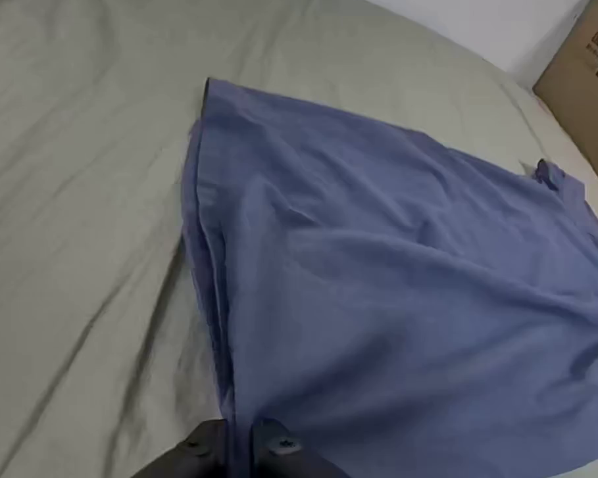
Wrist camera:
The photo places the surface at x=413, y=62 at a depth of 586 mm.
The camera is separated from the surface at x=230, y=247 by 194 mm.
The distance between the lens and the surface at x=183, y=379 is 154 mm.
